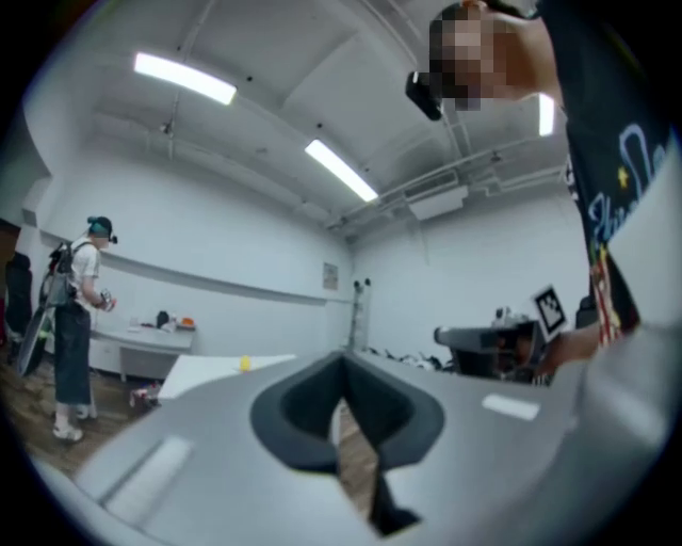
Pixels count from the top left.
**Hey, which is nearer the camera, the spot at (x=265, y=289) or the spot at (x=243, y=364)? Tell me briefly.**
The spot at (x=243, y=364), by the look of it.

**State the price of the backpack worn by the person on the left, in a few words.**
Can't tell from the photo

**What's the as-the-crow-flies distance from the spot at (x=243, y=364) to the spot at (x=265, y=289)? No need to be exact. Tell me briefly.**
They're about 1.7 meters apart.

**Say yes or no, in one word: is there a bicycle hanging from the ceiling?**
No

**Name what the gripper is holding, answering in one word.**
Nothing

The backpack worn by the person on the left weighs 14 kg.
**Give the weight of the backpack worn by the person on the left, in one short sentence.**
The backpack weighs 14 kg.

